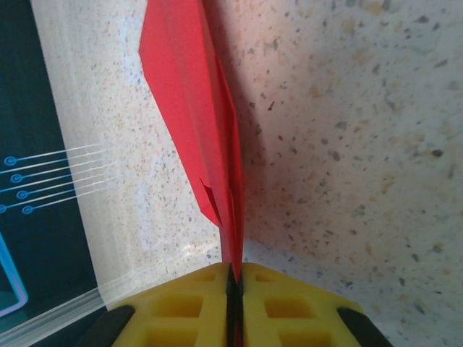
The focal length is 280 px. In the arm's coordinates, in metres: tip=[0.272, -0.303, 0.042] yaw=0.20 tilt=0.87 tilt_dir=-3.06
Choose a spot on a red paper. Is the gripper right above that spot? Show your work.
Red paper: pixel (182, 68)
Spot straight below the gripper: (297, 239)
Gap right in the image ≈ -0.057 m
Gap up in the image ≈ 0.064 m
Image right, in the arm's axes = (cos(yaw), sin(yaw)) = (cos(0.20), sin(0.20)) = (0.980, 0.199)
Image up, in the arm's axes = (-sin(yaw), cos(yaw)) = (-0.199, 0.980)
Move = gap right · image right + gap up · image up = -0.057 · (0.980, 0.199) + 0.064 · (-0.199, 0.980) = (-0.069, 0.051) m
New position = tip + move = (0.272, -0.303) + (-0.069, 0.051) = (0.203, -0.252) m
Length of the move = √((-0.069)² + 0.051²) = 0.086 m
Lined up (within 0.02 m)? 0.086 ≥ 0.02, so no
